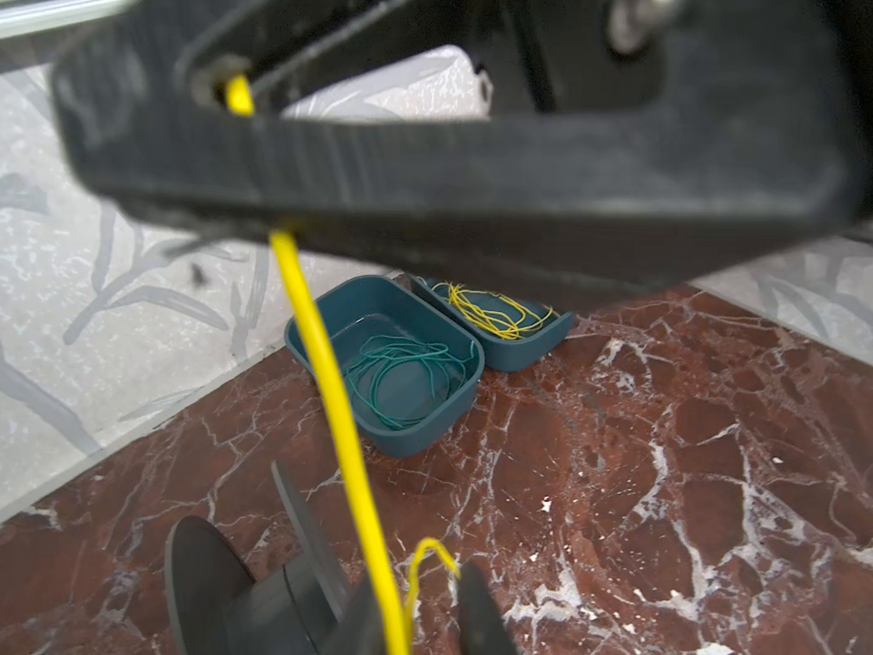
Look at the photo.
depth from camera for the black spool
24.6 cm
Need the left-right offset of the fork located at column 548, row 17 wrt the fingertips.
I don't see any fork in this image.
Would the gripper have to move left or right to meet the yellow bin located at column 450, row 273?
I can't see the yellow bin here.
